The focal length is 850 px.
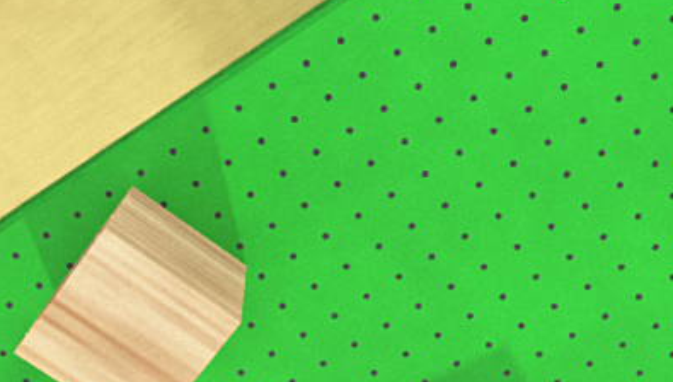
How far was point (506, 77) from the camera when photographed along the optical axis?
24.9 cm

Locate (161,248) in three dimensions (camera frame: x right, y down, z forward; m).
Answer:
(-0.047, 0.015, 0.224)

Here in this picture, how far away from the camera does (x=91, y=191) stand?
250 millimetres

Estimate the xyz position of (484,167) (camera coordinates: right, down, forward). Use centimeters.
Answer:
(4.4, -0.7, 25.6)

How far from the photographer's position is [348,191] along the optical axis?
25.5 cm

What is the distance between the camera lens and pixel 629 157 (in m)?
0.26

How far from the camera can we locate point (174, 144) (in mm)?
248

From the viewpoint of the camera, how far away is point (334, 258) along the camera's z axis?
26.0 cm

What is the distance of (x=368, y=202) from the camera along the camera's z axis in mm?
256

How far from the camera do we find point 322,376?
0.27m

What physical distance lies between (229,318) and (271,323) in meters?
0.05
